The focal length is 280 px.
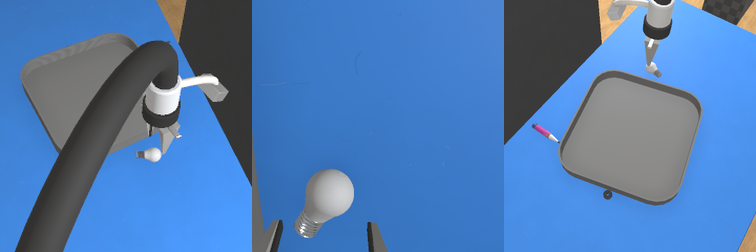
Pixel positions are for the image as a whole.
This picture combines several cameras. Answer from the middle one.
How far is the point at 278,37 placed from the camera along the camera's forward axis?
0.500 ft

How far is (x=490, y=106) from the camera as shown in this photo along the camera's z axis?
179 mm

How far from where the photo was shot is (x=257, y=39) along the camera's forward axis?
15.1 cm

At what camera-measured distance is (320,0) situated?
148mm

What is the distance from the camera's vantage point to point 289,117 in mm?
169

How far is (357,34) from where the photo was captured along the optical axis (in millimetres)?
157

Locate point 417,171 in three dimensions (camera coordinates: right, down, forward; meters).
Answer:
(0.027, 0.030, 0.190)

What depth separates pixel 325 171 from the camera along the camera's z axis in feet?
0.546

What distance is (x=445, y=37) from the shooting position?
0.531 feet

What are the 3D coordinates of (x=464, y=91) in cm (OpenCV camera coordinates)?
(5.6, -2.2, 17.4)
